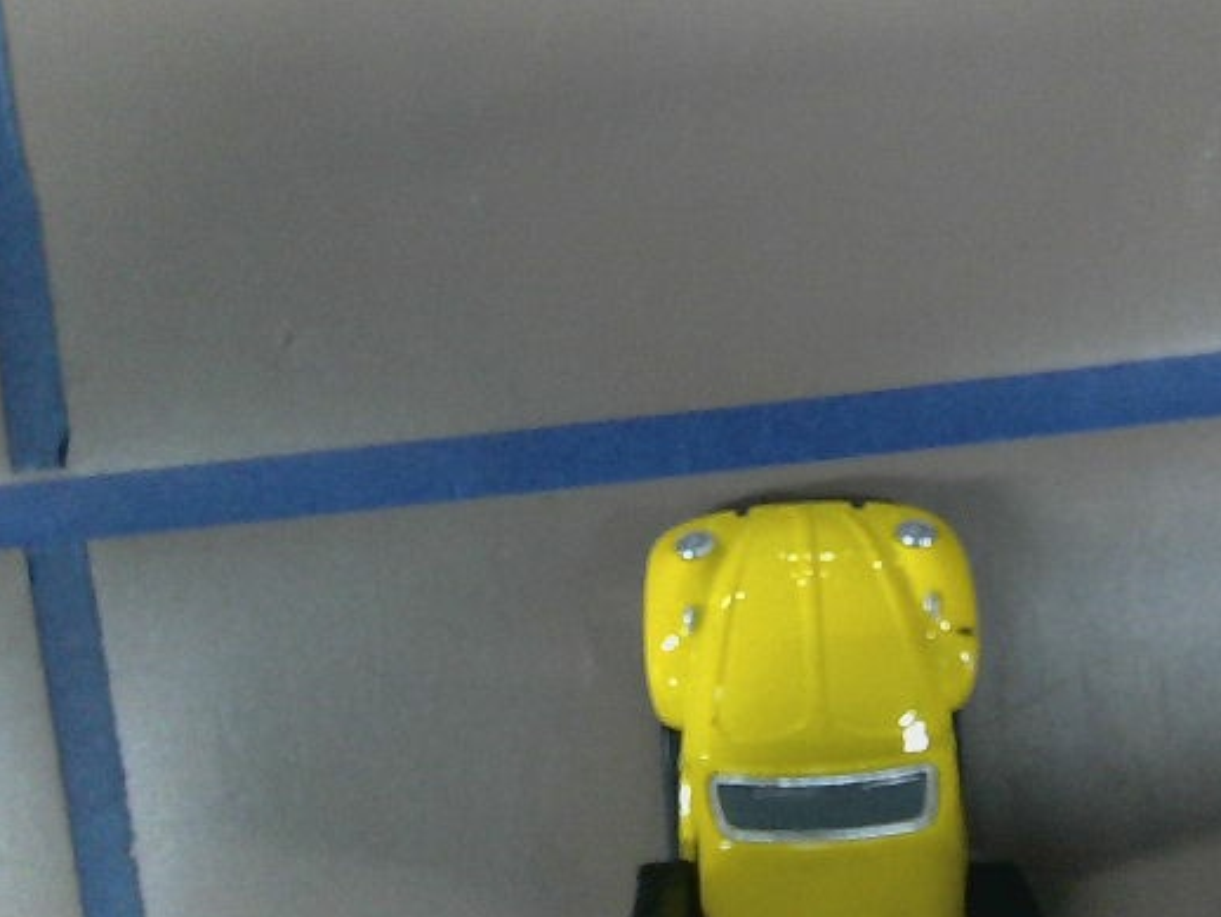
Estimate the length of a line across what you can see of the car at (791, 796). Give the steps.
Physical size ≈ 3.8 cm
Edge pixels: (678, 799), (963, 792)
Size in pixels = √((963 - 678)² + (799 - 792)²) = 285 px
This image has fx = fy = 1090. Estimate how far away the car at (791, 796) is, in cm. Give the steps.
Depth = focal length · physical size / size in pixels = 1090 · 3.8 / 285 = 14.5 cm
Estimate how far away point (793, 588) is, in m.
0.147
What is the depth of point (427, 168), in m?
0.172
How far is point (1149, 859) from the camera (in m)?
0.181
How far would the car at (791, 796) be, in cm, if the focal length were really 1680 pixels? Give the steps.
Depth = focal length · physical size / size in pixels = 1680 · 3.8 / 285 = 22.4 cm
